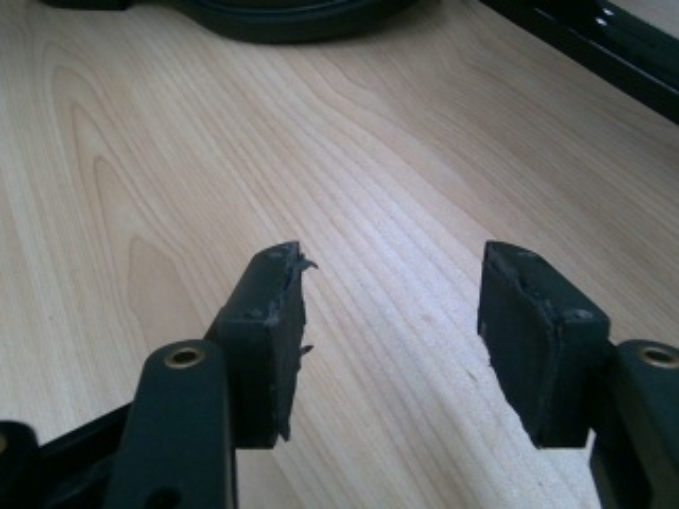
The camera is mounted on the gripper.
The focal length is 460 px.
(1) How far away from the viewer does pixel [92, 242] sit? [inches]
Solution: 8.2
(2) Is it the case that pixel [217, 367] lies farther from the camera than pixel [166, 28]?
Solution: No
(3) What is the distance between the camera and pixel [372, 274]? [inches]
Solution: 7.0
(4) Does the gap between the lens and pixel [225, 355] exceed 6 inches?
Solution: No
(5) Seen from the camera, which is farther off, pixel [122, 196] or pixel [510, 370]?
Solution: pixel [122, 196]
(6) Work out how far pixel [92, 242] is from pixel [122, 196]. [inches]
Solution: 1.0
